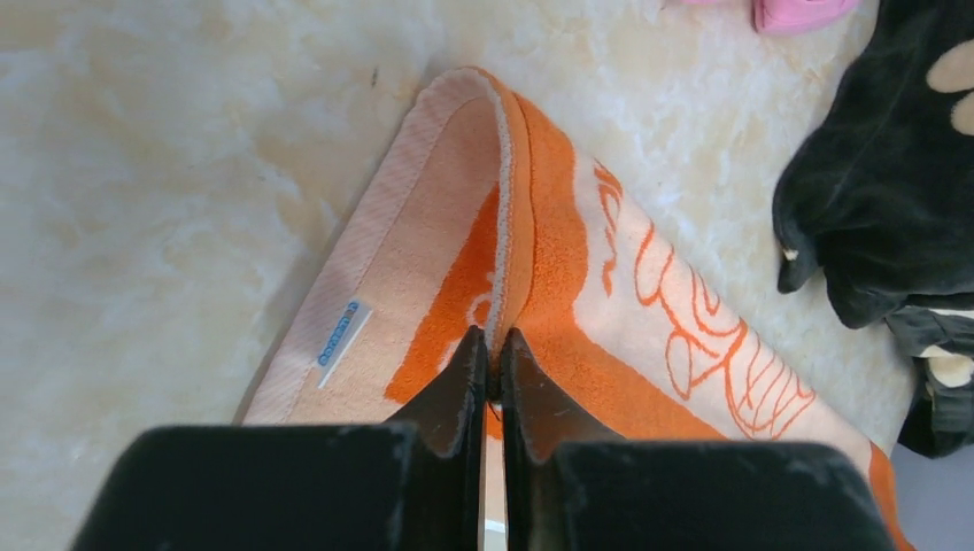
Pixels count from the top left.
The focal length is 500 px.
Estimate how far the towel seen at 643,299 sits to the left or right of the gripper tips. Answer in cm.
I'd say 9.2 cm right.
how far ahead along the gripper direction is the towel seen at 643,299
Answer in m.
The towel seen at 643,299 is 0.106 m ahead.
